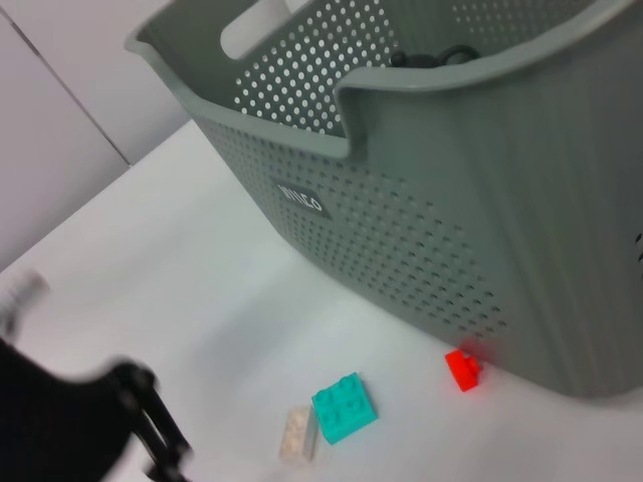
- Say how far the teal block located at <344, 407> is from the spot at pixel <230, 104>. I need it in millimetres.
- 259 mm.
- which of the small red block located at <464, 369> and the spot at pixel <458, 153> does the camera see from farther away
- The small red block located at <464, 369>.
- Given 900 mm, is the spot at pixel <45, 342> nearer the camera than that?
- Yes.
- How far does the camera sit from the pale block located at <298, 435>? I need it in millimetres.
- 356 mm.
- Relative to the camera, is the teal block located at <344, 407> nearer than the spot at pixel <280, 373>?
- Yes.
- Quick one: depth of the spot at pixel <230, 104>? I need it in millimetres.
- 484 mm.
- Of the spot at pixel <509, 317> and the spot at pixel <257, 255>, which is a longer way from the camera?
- The spot at pixel <257, 255>.
